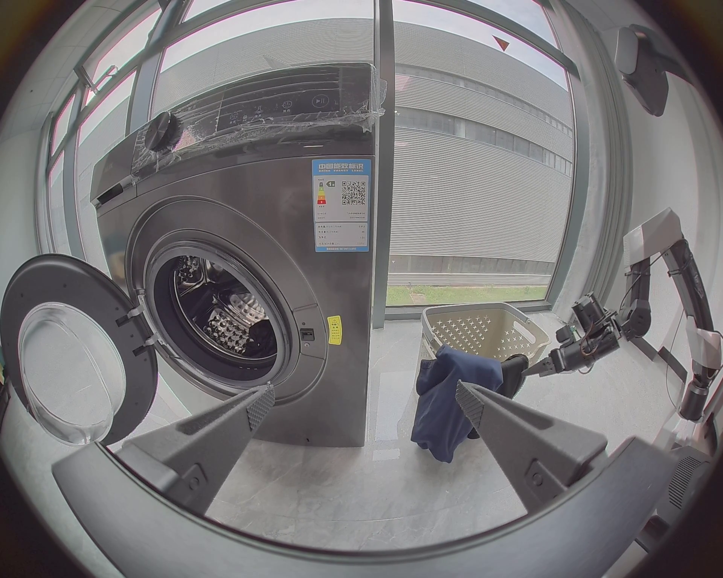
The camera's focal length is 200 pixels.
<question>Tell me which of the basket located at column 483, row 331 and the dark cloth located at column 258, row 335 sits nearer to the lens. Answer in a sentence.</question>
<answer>Of the two, the basket located at column 483, row 331 and the dark cloth located at column 258, row 335, the one nearest the camera is the dark cloth.</answer>
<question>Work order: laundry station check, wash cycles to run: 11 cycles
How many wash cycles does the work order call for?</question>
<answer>The work order calls for 11 cycles.</answer>
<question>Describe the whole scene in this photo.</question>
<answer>A dark grey front-loading washing machine stands with its round door open beside tall windows. To its right, a robot arm reaches toward a dark blue cloth hanging by a beige laundry basket on a shiny pale floor. The two jaws of a gripper show in the foreground, and a large grey building can be seen outside.</answer>
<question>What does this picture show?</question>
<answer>It shows a gripper's view of an open washing machine, with a robot arm, a dark blue cloth and a laundry basket nearby.</answer>
